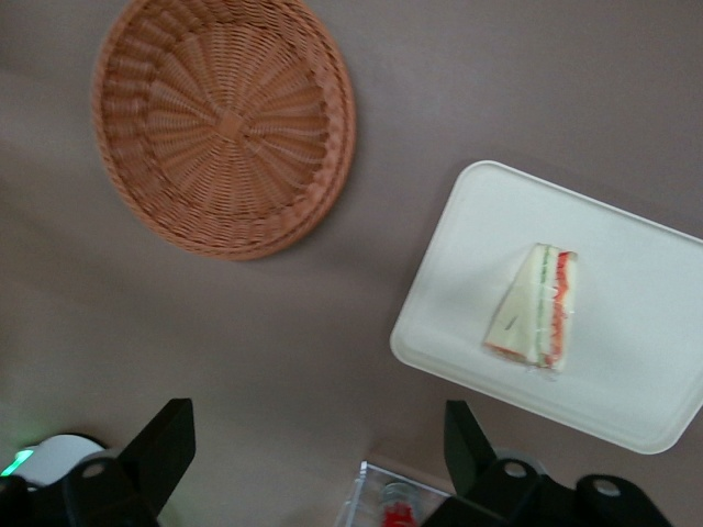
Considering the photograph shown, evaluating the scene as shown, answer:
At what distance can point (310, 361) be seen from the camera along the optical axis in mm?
568

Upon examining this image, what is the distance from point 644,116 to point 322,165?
1.134ft

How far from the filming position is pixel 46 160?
54.2cm

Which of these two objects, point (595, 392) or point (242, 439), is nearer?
point (595, 392)

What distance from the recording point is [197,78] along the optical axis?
482mm

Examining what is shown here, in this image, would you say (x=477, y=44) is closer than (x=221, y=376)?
Yes

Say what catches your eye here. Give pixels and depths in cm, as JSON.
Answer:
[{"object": "reddish-brown wicker basket", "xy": [225, 121], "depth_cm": 48.9}, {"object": "cream tray", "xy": [637, 374], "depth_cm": 51.6}, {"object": "sandwich", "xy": [537, 307], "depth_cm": 44.0}]

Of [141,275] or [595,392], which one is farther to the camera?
[141,275]

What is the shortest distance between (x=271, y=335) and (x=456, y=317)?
0.240 m

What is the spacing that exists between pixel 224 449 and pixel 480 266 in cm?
44.8

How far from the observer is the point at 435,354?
1.775 ft

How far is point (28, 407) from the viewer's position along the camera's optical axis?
0.647 meters

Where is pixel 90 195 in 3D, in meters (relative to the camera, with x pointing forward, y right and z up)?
(0.546, -0.340, 0.095)

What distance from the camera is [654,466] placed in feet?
1.784

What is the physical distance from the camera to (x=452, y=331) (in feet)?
1.741

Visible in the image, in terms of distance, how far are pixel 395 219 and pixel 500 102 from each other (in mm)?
169

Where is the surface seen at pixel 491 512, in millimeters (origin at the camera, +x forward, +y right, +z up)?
(84, 27, -48)

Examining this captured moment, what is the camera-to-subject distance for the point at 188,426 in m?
0.147
